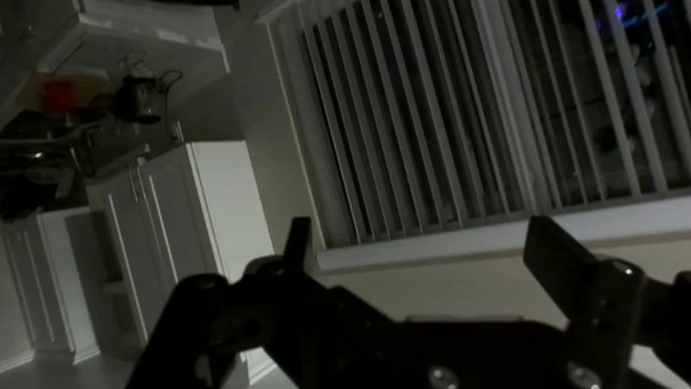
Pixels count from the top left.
Distance, the point at <162, 157> to the point at <662, 223>?
1: 6.00 metres
2: 4.16 metres
3: 1.99 metres
4: 2.88 metres
-> 3: 1.99 metres
Distance, the point at <313, 220> to the point at <656, 108>?
1: 0.73 metres
2: 1.37 metres
3: 2.57 metres
-> 2: 1.37 metres
Distance, the point at <40, 42> to the point at <324, 139>?
1: 1.27 metres
2: 0.65 metres
-> 1: 1.27 metres
For this photo, is the point at <291, 113> or the point at <656, 108> closer to the camera?
1: the point at <656, 108>
2: the point at <291, 113>
-> 1: the point at <656, 108>
Please tell me whether the point at <662, 223> or the point at <324, 139> is farther from the camera.
1: the point at <662, 223>
2: the point at <324, 139>
-> 2: the point at <324, 139>
how far away is the point at <162, 157> from the camera in this shot
1: 0.81 metres
2: 0.53 metres
3: 1.25 metres
4: 1.91 metres
-> 4: 1.91 metres
What distance is the point at <313, 220> from the camera at?
1: 0.25 metres
2: 0.98 metres
3: 1.93 metres
4: 0.50 metres
-> 3: 1.93 metres
i need the depth for the point at <40, 42>
1: 1.69 metres
2: 0.87 metres
-> 1: 1.69 metres
